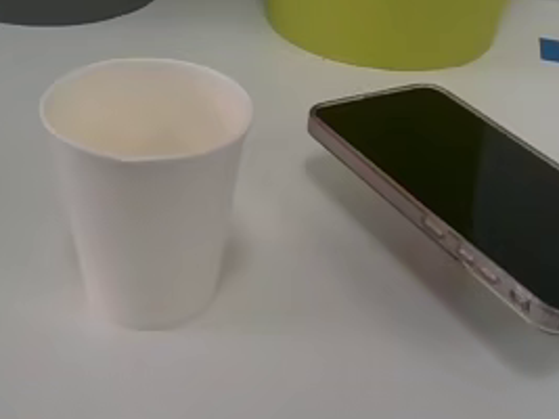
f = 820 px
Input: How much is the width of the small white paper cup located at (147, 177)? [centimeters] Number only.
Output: 6.0
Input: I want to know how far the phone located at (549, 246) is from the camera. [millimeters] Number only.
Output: 310
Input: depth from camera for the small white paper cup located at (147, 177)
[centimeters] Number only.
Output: 25.7
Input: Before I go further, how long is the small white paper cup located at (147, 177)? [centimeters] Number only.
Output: 9.7
